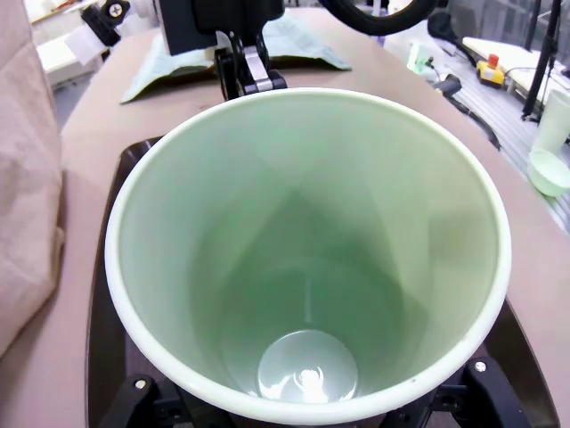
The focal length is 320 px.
Input: how far is the spot at pixel (473, 333) from the pale green cup @ (303, 267) in real life
A: 0.222 metres
B: 0.108 metres
C: 0.053 metres
D: 0.026 metres
Output: B
Input: how far is the spot at pixel (77, 244) from the spot at pixel (416, 284) in real life
A: 0.280 metres
B: 0.061 metres
C: 0.101 metres
D: 0.168 metres
Output: A
Input: how far is the spot at pixel (489, 27) from the spot at pixel (296, 72) in real life
A: 1.594 metres
B: 2.420 metres
C: 3.674 metres
Output: C
Input: how far is the spot at pixel (434, 174) from the spot at pixel (82, 406) in real life
A: 0.246 metres
B: 0.483 metres
Output: A
Input: camera to the pale green cup @ (303, 267) distance pls
A: 0.086 metres
B: 0.167 metres
Output: B
Input: Can you tell how far the spot at pixel (77, 244) is from the camera?
A: 0.420 metres
B: 0.092 metres
C: 0.254 metres
D: 0.153 metres
Output: C
